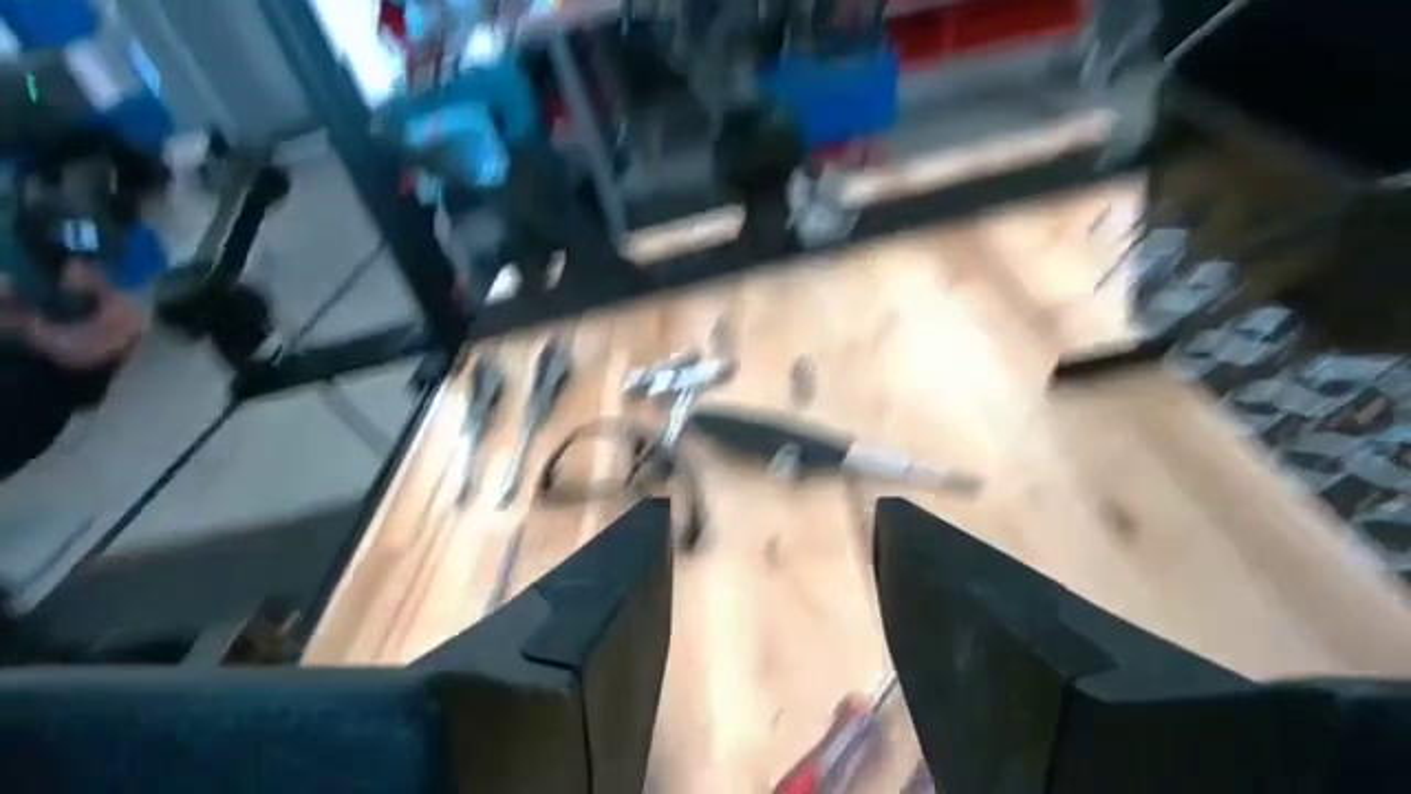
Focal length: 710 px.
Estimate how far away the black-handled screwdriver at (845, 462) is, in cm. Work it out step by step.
Actual size: about 18.6 cm
Endpoints: (689, 419), (948, 491)
Apparent size = sqrt((948 - 689)^2 + (491 - 419)^2) = 269 px
Distance = focal length * actual size / apparent size = 710 * 18.6 / 269 = 49.1 cm
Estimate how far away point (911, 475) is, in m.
0.444
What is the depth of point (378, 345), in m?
0.805
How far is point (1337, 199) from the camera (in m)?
0.280
